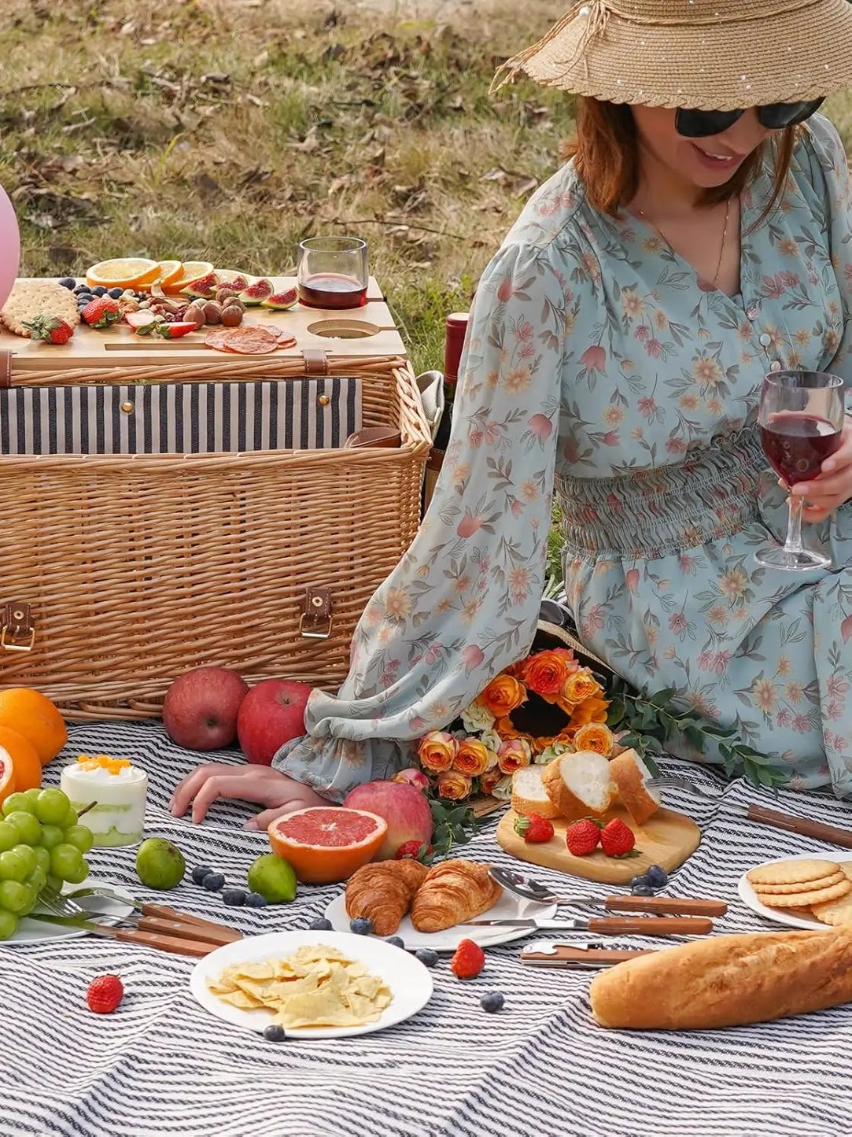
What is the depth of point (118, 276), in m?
4.645
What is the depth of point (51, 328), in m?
4.203
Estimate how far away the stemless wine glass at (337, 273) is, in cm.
451.6
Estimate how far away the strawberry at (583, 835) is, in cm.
323.0
